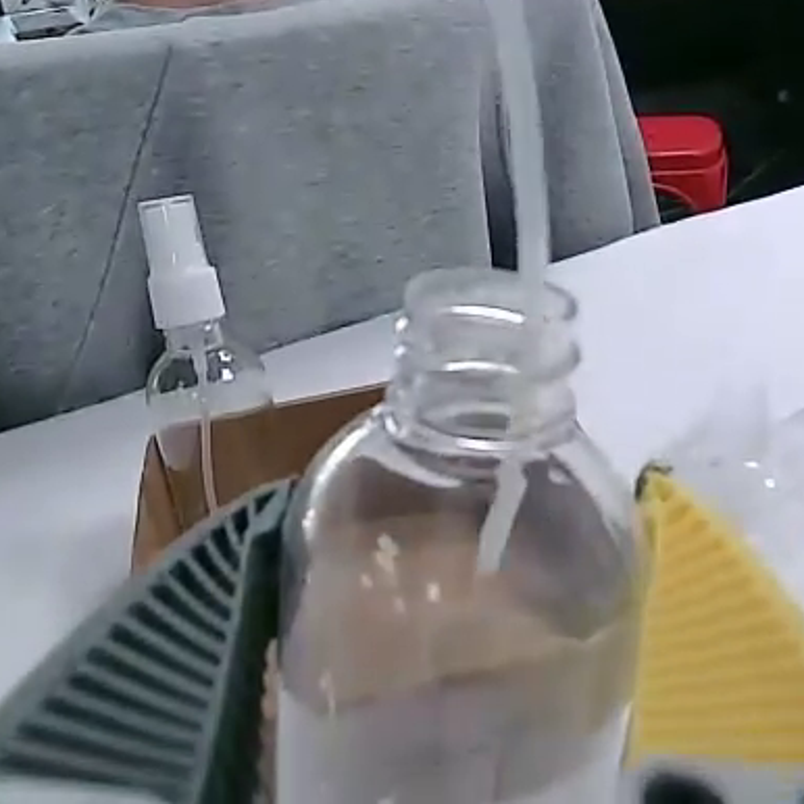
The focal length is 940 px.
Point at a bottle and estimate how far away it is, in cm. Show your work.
Position in the image: (463, 594)
Edge pixels: (283, 535), (637, 541)
Apparent size = √((637 - 283)² + (541 - 535)²) = 354 px
Actual size ≈ 4.2 cm
Depth = focal length · actual size / apparent size = 940 · 4.2 / 354 = 11.2 cm
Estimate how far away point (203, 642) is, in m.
0.094
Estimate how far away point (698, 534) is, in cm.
10.9
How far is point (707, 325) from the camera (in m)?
0.507
